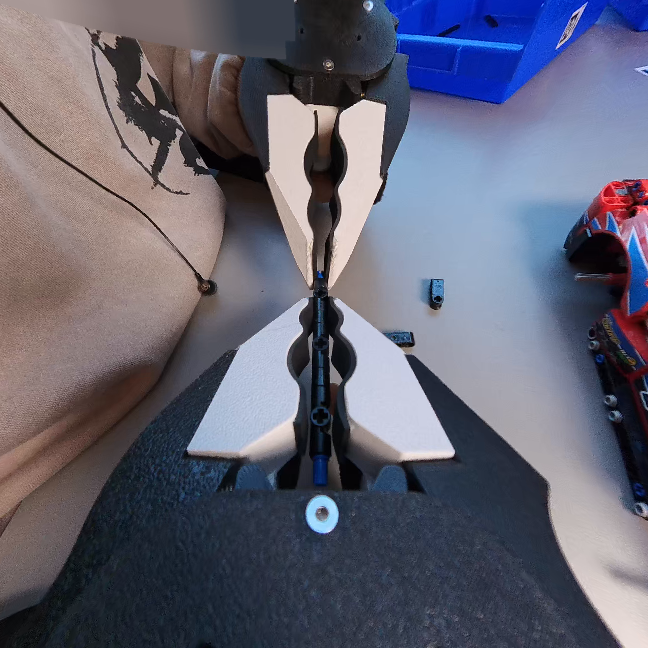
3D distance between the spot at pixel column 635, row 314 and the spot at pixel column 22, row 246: 0.308 m
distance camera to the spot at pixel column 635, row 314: 0.135 m
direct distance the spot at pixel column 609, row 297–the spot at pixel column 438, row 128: 0.245 m
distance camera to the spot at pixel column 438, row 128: 0.303 m
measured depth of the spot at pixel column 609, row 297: 0.174 m
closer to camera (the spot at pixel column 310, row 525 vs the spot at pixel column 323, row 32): The spot at pixel column 310, row 525
